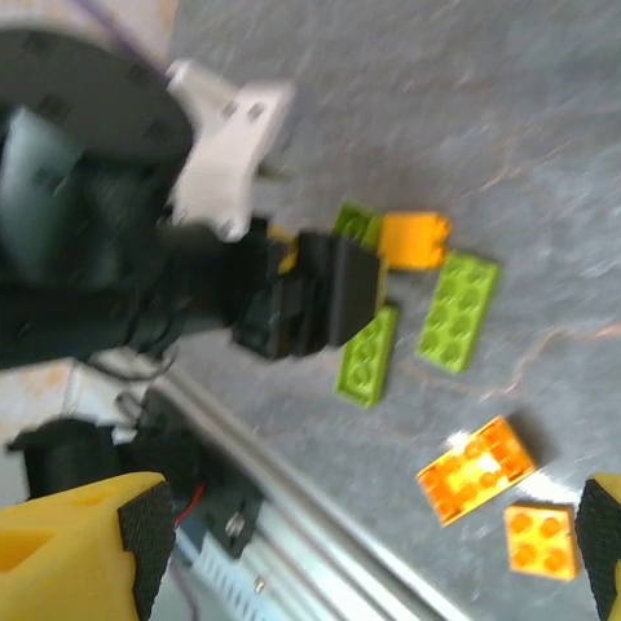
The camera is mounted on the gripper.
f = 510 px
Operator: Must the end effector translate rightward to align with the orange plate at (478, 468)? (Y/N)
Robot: Y
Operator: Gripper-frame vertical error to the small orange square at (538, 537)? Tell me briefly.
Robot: Jog 142 mm down.
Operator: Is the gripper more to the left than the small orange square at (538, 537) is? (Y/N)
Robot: Y
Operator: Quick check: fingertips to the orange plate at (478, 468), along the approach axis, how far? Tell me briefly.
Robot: Close to 133 mm.
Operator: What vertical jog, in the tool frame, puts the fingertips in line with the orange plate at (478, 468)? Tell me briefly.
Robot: Shift 121 mm down.
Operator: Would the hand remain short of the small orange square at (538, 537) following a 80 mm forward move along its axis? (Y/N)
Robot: Y
